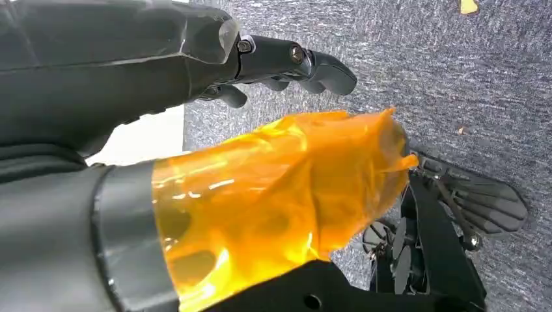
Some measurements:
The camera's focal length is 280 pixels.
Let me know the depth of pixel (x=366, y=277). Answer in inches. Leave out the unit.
26.7
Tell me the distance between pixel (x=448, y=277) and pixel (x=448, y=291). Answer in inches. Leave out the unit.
0.7
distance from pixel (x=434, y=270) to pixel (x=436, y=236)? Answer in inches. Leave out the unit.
2.1
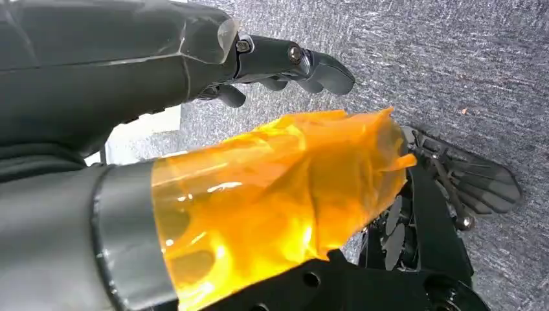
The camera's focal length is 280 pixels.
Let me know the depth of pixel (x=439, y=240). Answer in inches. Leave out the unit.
10.9
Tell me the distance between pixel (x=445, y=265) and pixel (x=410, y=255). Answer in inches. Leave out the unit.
1.2
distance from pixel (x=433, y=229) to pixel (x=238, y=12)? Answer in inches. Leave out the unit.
31.2
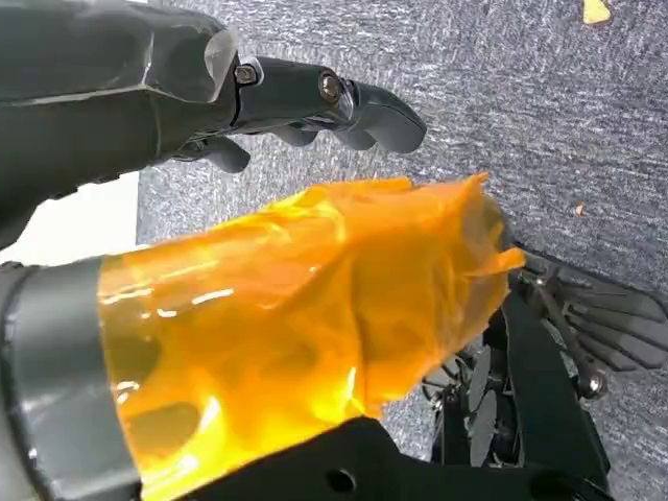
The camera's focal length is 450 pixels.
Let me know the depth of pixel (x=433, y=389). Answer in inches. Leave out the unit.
25.8
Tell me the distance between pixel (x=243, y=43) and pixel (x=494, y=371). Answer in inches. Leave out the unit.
28.6
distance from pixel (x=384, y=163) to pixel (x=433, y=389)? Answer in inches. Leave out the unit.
13.2
